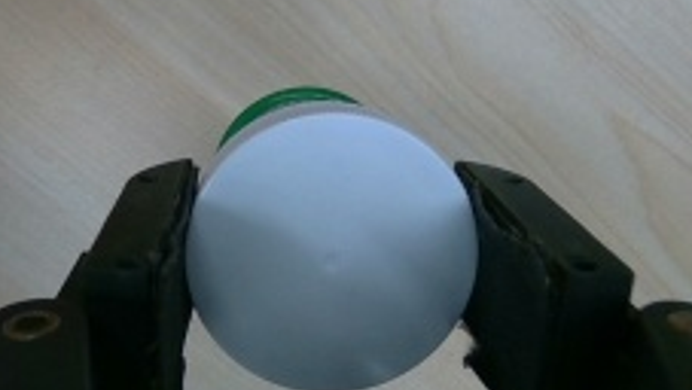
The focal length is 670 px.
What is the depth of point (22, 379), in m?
0.060
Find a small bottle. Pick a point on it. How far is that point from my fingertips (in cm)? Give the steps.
Where the fingertips would meet: pixel (316, 208), depth ≈ 11.2 cm
Small bottle: pixel (330, 260), depth ≈ 8.8 cm
Forward = object depth − fingertip depth = 8.8 − 11.2 = -2.4 cm
Right of the fingertips ≈ 0.0 cm
Down from the fingertips ≈ 0.5 cm
Total distance = √(forward² + right² + down²) = √((-2.4)² + 0.0² + 0.5²) = 2.5 cm
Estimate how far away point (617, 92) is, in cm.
19.3
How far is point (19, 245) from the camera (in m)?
0.196
